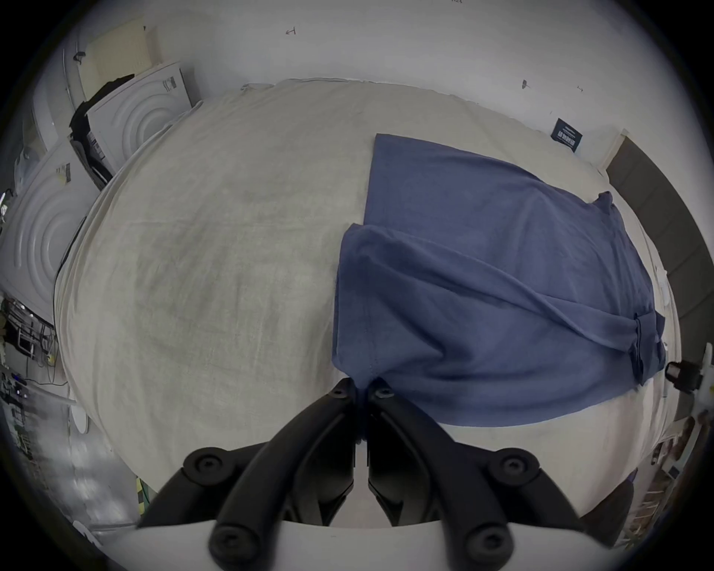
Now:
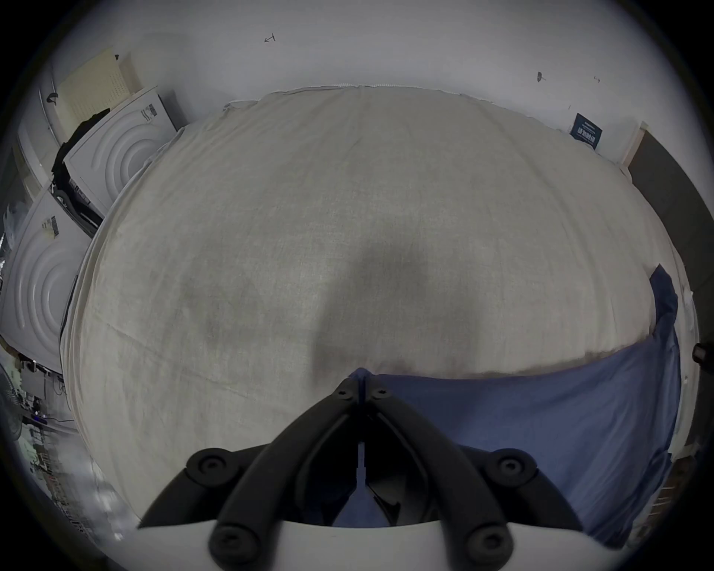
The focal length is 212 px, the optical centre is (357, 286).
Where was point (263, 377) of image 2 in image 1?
[289, 213]
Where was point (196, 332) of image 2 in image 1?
[235, 199]
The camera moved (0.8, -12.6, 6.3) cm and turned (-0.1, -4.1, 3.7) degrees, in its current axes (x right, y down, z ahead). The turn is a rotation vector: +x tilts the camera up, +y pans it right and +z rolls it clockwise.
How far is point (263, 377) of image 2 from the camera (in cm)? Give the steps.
In image 1: (289, 213)
Lens distortion: too large to triangulate
Depth by eye ≈ 12.5 cm
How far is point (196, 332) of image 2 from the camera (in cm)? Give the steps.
In image 1: (235, 199)
Lens distortion: too large to triangulate
Depth by eye ≈ 14.2 cm
